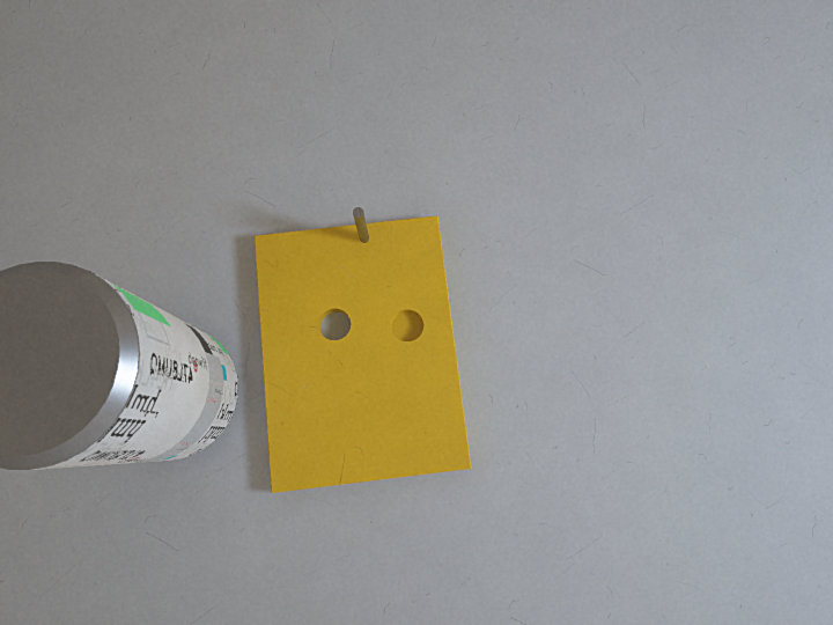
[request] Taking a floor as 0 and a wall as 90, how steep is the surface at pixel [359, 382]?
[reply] 0°
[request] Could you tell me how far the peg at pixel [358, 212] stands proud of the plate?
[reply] 3.7 cm
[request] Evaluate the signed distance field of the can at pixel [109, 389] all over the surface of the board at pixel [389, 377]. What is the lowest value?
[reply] 1.4 cm
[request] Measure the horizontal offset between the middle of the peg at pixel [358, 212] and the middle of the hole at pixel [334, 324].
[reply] 4.7 cm
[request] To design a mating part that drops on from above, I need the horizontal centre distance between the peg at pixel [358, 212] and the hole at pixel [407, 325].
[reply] 5.1 cm
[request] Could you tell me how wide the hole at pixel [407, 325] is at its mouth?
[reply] 1.6 cm
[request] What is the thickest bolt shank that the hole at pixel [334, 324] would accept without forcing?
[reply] 1.6 cm
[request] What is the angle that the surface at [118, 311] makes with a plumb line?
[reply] 45°
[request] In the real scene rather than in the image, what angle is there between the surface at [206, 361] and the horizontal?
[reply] 90°
